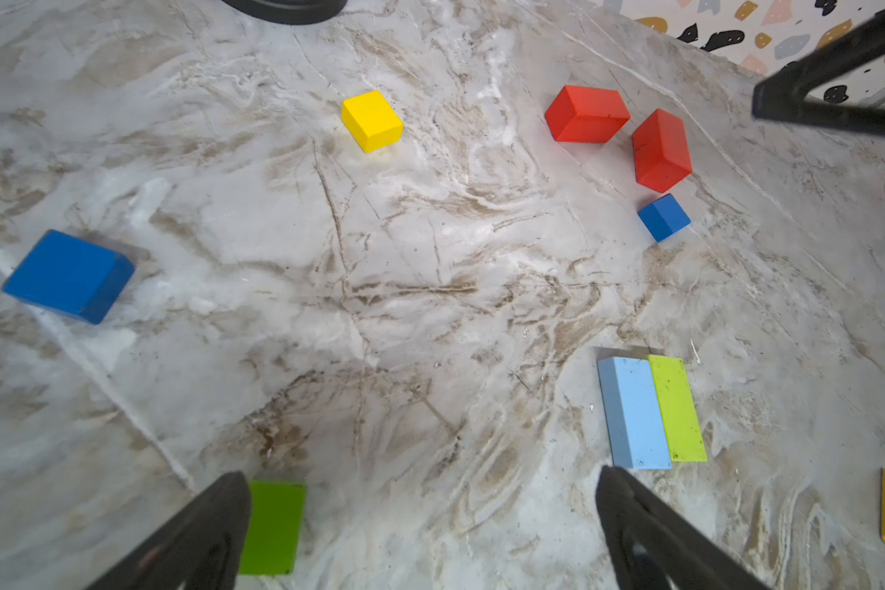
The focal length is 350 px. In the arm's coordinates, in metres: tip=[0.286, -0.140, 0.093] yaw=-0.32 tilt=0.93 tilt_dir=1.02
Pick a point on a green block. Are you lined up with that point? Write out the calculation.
Green block: at (680, 423)
Going straight down, the gripper lands at: (367, 484)
Error right in the picture: about 0.191 m
Error up in the picture: about 0.028 m
Picture right, in the arm's axes = (cos(yaw), sin(yaw)) = (cos(-0.32), sin(-0.32)) = (0.949, -0.315)
Picture up, in the arm's axes = (-sin(yaw), cos(yaw)) = (0.315, 0.949)
Move = error right * picture right + error up * picture up = 0.191 * (0.949, -0.315) + 0.028 * (0.315, 0.949) = (0.190, -0.034) m
Goal = tip + move = (0.286, -0.140) + (0.190, -0.034) = (0.476, -0.174) m
Length of the move = sqrt(0.190^2 + (-0.034)^2) = 0.193 m
Lined up (within 0.02 m)? 0.193 >= 0.02, so no
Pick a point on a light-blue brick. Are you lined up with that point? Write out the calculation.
Light-blue brick: at (639, 444)
Going straight down, the gripper lands at: (367, 484)
Error right in the picture: about 0.153 m
Error up in the picture: about 0.017 m
Picture right, in the arm's axes = (cos(yaw), sin(yaw)) = (cos(-0.32), sin(-0.32)) = (0.949, -0.315)
Picture up, in the arm's axes = (-sin(yaw), cos(yaw)) = (0.315, 0.949)
Move = error right * picture right + error up * picture up = 0.153 * (0.949, -0.315) + 0.017 * (0.315, 0.949) = (0.151, -0.032) m
Goal = tip + move = (0.286, -0.140) + (0.151, -0.032) = (0.437, -0.172) m
Length of the move = sqrt(0.151^2 + (-0.032)^2) = 0.154 m
Lined up (within 0.02 m)? 0.154 >= 0.02, so no
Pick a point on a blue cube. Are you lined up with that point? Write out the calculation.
Blue cube: at (71, 277)
Going straight down, the gripper lands at: (367, 484)
Error right in the picture: about -0.135 m
Error up in the picture: about 0.076 m
Picture right, in the arm's axes = (cos(yaw), sin(yaw)) = (cos(-0.32), sin(-0.32)) = (0.949, -0.315)
Picture up, in the arm's axes = (-sin(yaw), cos(yaw)) = (0.315, 0.949)
Move = error right * picture right + error up * picture up = -0.135 * (0.949, -0.315) + 0.076 * (0.315, 0.949) = (-0.104, 0.115) m
Goal = tip + move = (0.286, -0.140) + (-0.104, 0.115) = (0.182, -0.025) m
Length of the move = sqrt((-0.104)^2 + 0.115^2) = 0.155 m
Lined up (within 0.02 m)? 0.155 >= 0.02, so no
